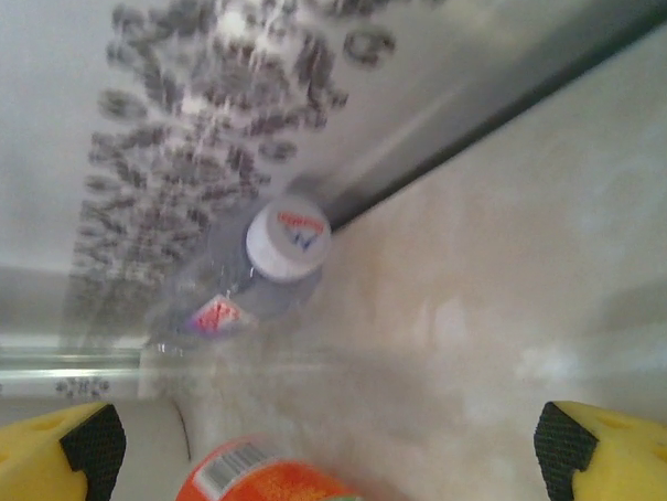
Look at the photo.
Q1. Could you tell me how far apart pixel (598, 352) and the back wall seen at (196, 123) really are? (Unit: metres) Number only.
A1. 0.139

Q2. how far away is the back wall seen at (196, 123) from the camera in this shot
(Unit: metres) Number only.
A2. 0.151

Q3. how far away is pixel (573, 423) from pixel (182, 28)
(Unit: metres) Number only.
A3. 0.129

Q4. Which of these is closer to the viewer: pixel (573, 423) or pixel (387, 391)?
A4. pixel (573, 423)

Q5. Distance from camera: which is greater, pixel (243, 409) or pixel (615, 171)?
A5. pixel (243, 409)

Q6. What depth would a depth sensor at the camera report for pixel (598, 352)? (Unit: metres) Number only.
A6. 0.100

